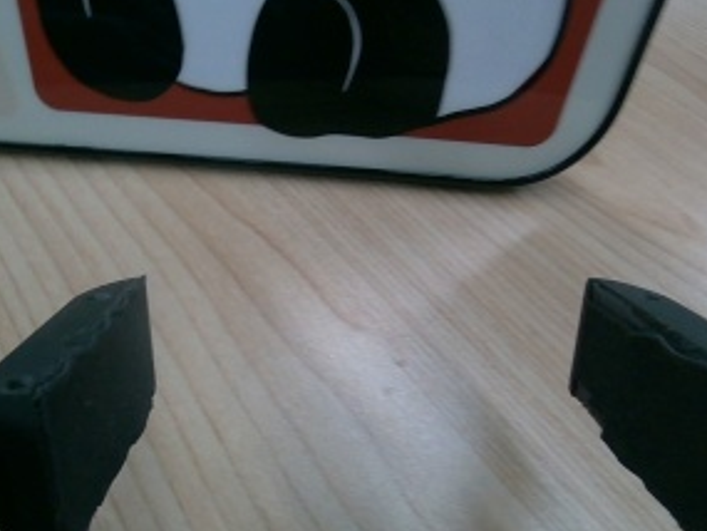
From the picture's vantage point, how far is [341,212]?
0.15 metres

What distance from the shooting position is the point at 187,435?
120 millimetres

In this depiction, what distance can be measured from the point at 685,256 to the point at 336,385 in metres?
0.10

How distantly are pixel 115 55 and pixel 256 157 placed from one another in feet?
0.15

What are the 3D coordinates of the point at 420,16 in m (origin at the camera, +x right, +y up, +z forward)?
(0.015, 0.058, 0.127)

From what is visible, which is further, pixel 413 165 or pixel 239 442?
pixel 413 165

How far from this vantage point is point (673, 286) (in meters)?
0.15

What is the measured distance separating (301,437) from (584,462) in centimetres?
6.3

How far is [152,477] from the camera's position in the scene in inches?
4.52

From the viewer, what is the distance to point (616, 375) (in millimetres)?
80

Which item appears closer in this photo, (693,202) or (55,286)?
(55,286)

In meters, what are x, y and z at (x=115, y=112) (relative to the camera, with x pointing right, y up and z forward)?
(-0.067, 0.043, 0.148)

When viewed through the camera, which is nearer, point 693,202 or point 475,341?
point 475,341

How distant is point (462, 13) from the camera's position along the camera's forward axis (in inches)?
4.96

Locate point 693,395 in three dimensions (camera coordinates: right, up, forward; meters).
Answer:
(0.041, -0.016, 0.068)

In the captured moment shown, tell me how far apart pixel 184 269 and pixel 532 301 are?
0.09 metres

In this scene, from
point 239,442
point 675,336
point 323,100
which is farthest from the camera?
point 323,100

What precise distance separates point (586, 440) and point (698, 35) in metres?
0.16

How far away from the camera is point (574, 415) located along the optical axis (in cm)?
12.7

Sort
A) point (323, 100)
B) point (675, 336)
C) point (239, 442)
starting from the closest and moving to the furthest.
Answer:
point (675, 336) → point (239, 442) → point (323, 100)

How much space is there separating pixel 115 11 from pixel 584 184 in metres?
0.14

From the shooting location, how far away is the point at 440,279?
0.14 m

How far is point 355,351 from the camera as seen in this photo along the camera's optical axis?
13.3 cm
